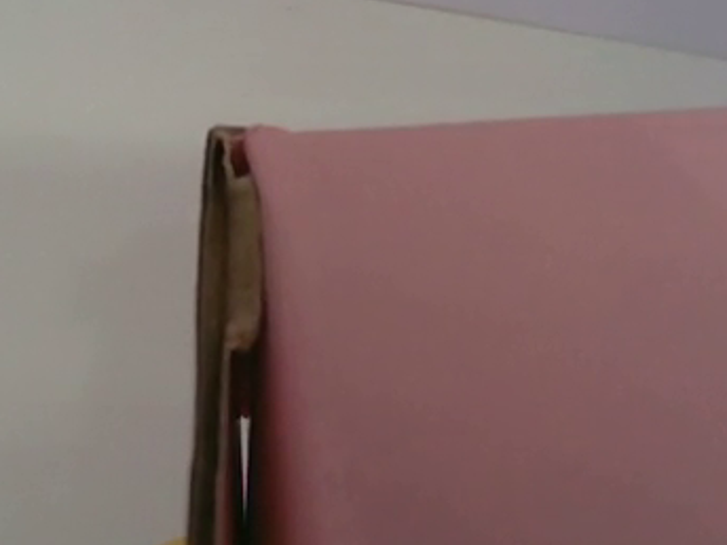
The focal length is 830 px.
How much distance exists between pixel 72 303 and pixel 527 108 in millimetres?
286

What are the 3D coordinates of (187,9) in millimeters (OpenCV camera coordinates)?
(-95, -141, 435)

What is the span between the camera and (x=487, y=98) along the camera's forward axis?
18.51 inches

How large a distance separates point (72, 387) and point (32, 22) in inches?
8.19

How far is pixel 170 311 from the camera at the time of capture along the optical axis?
310 millimetres

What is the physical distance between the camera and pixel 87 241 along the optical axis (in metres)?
0.317

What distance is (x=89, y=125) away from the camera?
14.10 inches

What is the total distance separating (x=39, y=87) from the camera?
0.362 m

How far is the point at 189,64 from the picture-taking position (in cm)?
40.6

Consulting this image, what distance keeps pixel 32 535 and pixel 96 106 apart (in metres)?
0.201

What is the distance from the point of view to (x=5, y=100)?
1.149 feet

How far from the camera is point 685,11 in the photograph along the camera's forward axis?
54.4 cm

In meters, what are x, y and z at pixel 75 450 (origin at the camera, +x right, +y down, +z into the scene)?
(-0.095, 0.059, 0.263)

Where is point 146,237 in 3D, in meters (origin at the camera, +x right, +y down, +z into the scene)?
(-0.088, -0.014, 0.329)

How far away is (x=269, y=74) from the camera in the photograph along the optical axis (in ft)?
1.384
